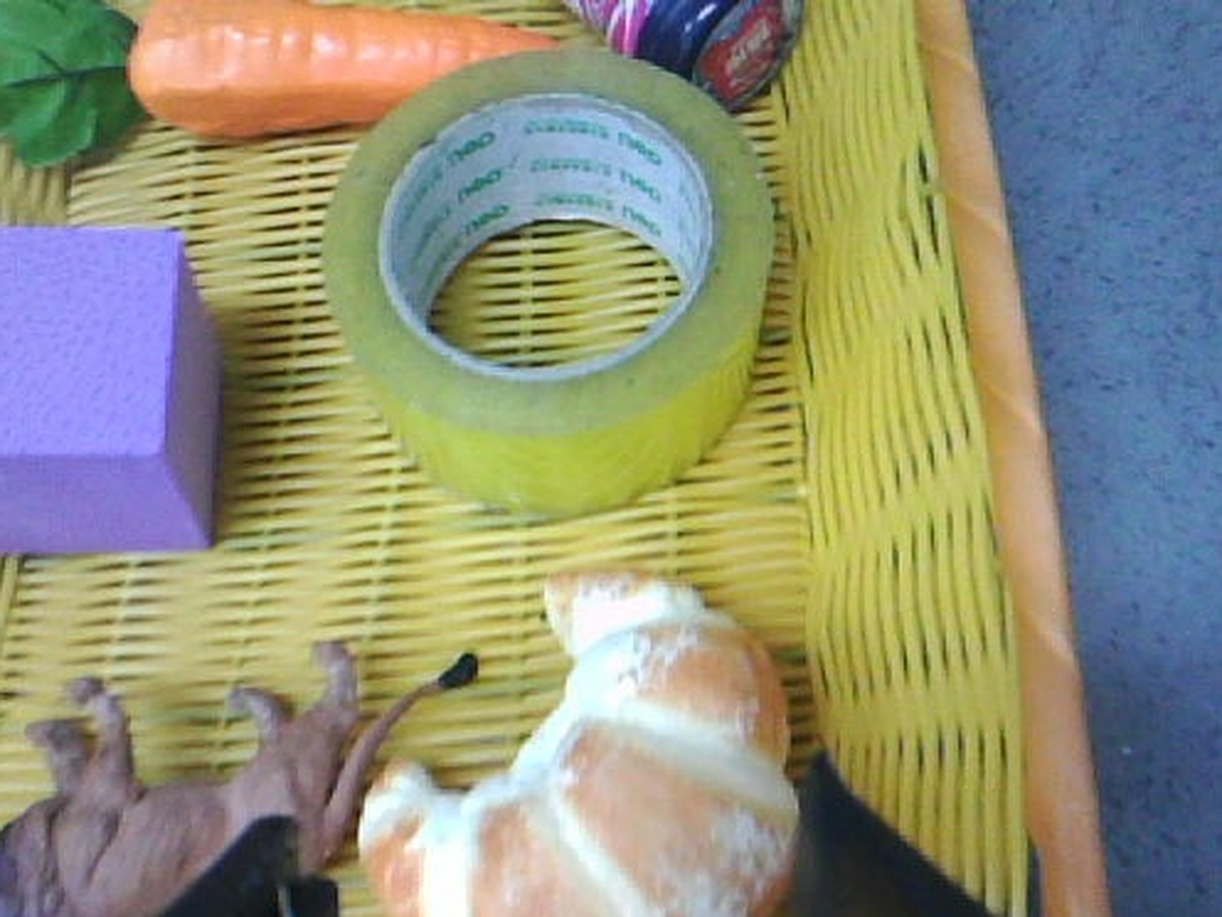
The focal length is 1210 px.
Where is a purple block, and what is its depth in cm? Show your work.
Location: (60, 368)
Edge pixels: (54, 228), (54, 550)
Size in the image = 550 - 228 = 322 px
Real size: about 8.1 cm
Distance = focal length * real size / size in the image = 1210 * 8.1 / 322 = 30.4 cm
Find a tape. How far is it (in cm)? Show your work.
Location: (503, 146)
Edge pixels: (328, 282), (764, 282)
Size in the image = 764 - 328 = 436 px
Real size: about 10.5 cm
Distance = focal length * real size / size in the image = 1210 * 10.5 / 436 = 29.1 cm
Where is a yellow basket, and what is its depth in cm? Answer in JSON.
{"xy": [870, 523], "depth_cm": 28.9}
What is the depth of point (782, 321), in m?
0.339
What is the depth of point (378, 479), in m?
0.334
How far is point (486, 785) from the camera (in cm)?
26.5
